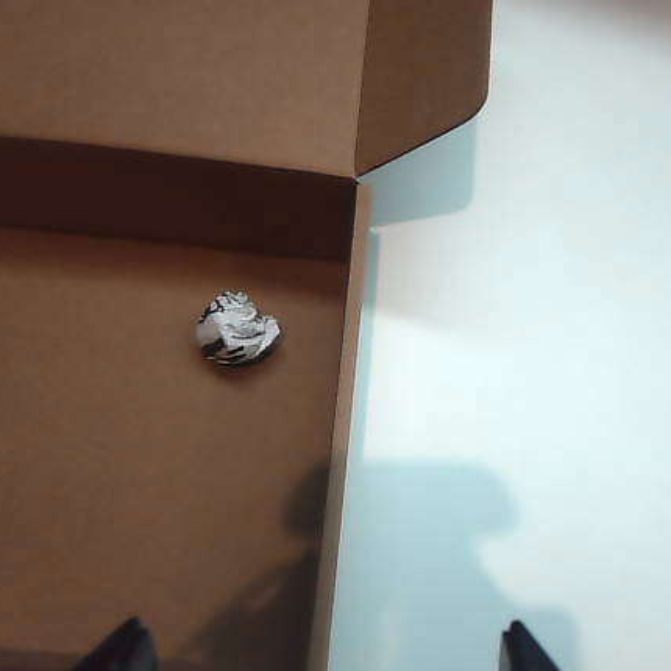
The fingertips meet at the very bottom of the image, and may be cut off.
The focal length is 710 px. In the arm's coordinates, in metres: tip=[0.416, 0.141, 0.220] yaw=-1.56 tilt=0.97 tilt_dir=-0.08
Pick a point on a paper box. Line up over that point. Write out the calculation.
Paper box: at (110, 163)
Where the gripper would land: (317, 667)
Error right in the image ≈ -0.091 m
Error up in the image ≈ 0.178 m
Image right, in the arm's axes = (cos(yaw), sin(yaw)) = (cos(-1.56), sin(-1.56)) = (0.011, -1.000)
Image up, in the arm's axes = (-sin(yaw), cos(yaw)) = (1.000, 0.011)
Move = error right × image right + error up × image up = -0.091 × (0.011, -1.000) + 0.178 × (1.000, 0.011) = (0.177, 0.093) m
Goal = tip + move = (0.416, 0.141) + (0.177, 0.093) = (0.593, 0.234) m
Distance to move = √(0.177² + 0.093²) = 0.200 m
Lined up to begin with (within 0.02 m)? 0.200 ≥ 0.02, so no
